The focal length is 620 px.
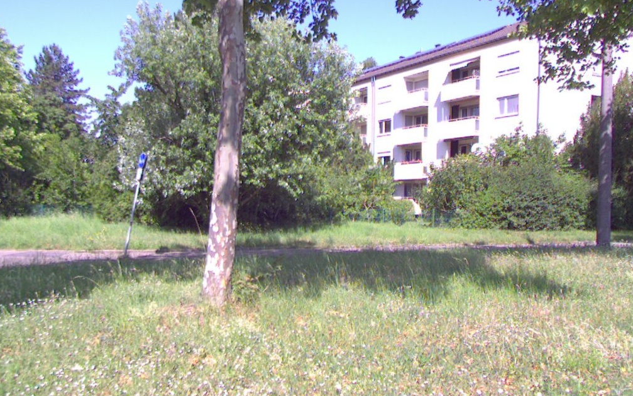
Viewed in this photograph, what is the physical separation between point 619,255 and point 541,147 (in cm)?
1993

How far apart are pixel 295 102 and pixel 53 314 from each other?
1814 cm

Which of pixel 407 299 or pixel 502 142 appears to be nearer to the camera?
pixel 407 299

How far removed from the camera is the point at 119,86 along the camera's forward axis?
29988 millimetres

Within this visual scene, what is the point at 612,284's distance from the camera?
1096 cm

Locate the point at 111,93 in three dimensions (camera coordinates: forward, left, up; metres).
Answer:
(29.55, 9.80, 4.80)

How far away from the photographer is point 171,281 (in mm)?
10404

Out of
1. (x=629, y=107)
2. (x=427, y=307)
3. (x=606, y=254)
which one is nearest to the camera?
(x=427, y=307)

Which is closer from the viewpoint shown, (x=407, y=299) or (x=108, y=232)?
(x=407, y=299)

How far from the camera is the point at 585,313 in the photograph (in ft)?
26.2

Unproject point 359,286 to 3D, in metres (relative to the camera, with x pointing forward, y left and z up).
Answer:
(10.45, -0.72, -1.43)

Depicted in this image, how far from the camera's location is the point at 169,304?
777cm

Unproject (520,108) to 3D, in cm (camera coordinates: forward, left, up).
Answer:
(4204, -1343, 564)

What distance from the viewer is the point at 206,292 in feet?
24.8

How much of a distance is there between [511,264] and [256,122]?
1321 centimetres

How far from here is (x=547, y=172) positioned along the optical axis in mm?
32487

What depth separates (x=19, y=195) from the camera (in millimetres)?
37099

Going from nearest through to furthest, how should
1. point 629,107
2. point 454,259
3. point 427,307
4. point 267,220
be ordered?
point 427,307, point 454,259, point 267,220, point 629,107

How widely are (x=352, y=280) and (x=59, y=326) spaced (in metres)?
5.81

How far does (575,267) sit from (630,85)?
2874 cm

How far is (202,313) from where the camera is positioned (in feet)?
23.4

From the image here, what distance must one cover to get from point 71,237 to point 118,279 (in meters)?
11.4

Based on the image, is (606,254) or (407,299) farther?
(606,254)
